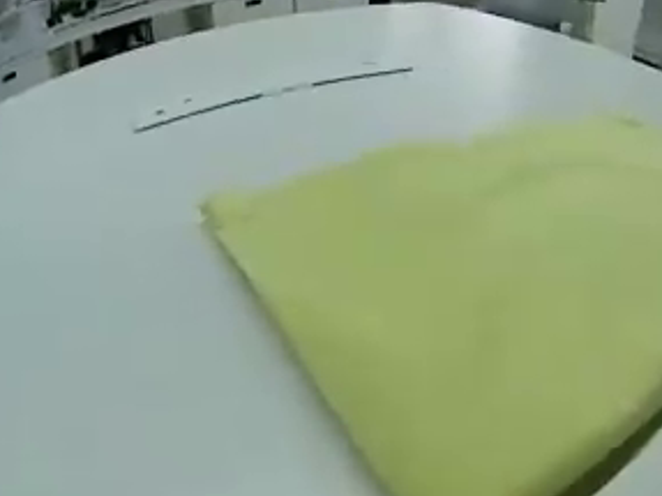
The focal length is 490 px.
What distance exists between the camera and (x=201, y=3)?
82.83 inches

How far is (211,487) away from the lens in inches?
5.34

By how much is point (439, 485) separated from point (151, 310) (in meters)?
0.148

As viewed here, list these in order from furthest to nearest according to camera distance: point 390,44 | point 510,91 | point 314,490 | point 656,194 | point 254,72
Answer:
1. point 390,44
2. point 254,72
3. point 510,91
4. point 656,194
5. point 314,490

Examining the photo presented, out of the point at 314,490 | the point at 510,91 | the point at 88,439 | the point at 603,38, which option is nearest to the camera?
the point at 314,490

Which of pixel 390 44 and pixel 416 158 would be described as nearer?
pixel 416 158

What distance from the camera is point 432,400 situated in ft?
0.477

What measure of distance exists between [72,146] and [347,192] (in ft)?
1.051

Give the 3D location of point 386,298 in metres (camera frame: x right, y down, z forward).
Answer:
(0.022, 0.020, 0.188)

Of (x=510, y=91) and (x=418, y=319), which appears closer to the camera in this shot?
(x=418, y=319)

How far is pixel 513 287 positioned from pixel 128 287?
178 millimetres

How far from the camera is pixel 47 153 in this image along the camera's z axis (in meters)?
0.430

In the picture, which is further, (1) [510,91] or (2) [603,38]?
(2) [603,38]

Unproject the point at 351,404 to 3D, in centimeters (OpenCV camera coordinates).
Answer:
(0.6, 5.0, 15.1)

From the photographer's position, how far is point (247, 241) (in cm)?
24.1

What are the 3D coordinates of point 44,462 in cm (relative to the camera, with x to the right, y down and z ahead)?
(-11.1, 6.9, 14.5)

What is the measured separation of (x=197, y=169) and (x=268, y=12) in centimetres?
216.7

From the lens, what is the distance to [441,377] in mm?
152

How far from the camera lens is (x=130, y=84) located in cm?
61.3

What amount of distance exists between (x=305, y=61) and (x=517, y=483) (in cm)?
56.0

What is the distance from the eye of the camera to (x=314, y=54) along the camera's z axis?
0.617 metres

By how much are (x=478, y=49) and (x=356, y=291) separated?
54.5 centimetres

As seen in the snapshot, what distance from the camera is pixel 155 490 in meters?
0.136
